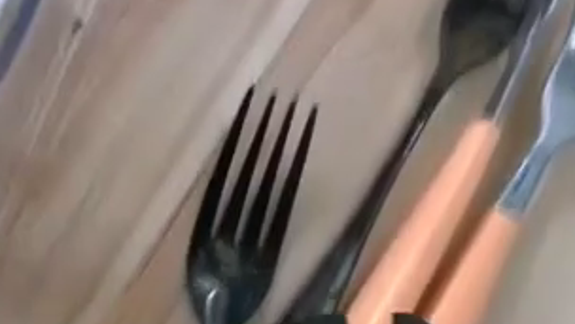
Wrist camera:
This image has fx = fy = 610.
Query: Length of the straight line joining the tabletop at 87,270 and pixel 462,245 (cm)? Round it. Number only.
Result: 10
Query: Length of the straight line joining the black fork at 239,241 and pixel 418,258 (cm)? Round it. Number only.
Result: 5
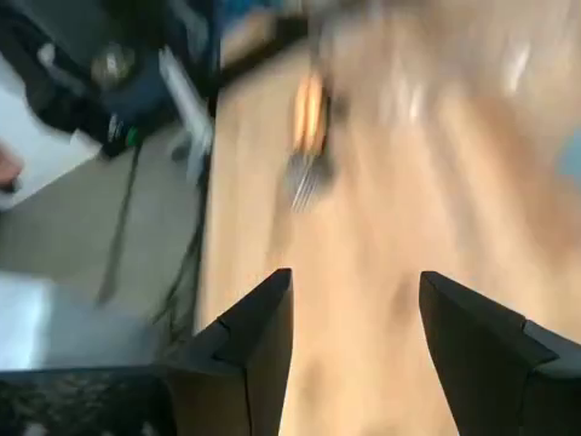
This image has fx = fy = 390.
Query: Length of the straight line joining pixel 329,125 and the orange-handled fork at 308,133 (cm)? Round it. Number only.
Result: 3
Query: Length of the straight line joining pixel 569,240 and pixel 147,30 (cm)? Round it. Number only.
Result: 61
